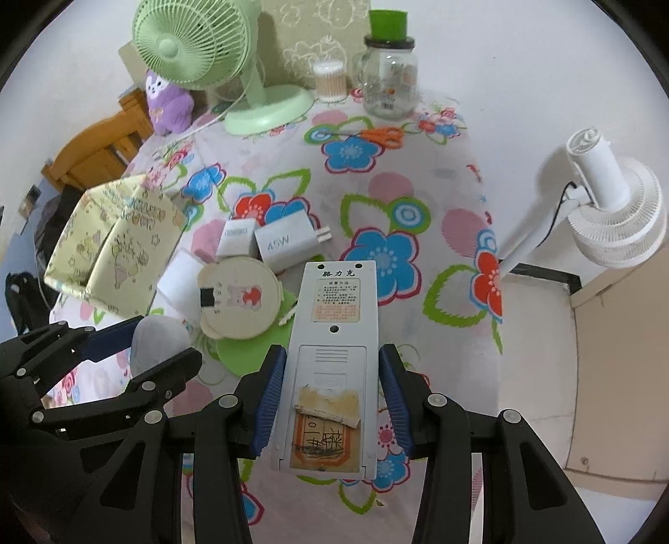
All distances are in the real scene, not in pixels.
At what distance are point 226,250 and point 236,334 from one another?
90mm

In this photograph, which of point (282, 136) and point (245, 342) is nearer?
point (245, 342)

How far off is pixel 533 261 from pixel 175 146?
129.1 centimetres

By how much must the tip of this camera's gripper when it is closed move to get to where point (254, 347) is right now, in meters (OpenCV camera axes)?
(-0.071, 0.018, 0.090)

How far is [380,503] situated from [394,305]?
0.596 feet

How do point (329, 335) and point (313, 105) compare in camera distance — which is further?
point (313, 105)

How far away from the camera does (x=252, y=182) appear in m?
0.31

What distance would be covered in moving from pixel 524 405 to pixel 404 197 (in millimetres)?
1027

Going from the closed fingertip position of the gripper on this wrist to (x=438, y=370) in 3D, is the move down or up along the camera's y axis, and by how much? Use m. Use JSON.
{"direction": "down", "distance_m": 0.035}

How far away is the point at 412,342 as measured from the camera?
213 mm

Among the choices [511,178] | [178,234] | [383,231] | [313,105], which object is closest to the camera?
[383,231]

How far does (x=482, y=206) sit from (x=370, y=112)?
0.23 metres

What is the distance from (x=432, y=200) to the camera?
269mm

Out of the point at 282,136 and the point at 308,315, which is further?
the point at 282,136

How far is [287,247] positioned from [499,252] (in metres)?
0.91

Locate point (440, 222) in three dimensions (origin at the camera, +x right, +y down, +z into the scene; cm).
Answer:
(11.7, -6.9, 25.7)

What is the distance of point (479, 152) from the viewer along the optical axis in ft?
1.59

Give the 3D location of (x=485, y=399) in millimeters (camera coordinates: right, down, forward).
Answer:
(135, 100, 183)

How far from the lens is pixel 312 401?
99 mm

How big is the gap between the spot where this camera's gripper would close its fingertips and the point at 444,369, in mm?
124

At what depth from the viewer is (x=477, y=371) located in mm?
194

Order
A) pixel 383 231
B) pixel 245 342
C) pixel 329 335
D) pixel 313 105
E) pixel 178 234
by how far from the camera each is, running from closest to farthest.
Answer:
pixel 329 335
pixel 245 342
pixel 383 231
pixel 178 234
pixel 313 105

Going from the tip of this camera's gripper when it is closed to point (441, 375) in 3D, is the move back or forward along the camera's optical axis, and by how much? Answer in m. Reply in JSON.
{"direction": "forward", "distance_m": 0.069}

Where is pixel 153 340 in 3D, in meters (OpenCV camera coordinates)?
(-0.108, 0.033, 0.126)

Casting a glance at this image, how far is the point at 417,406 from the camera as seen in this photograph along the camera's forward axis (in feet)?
0.24

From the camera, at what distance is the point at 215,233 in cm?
28.6

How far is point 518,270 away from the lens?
94.0 cm
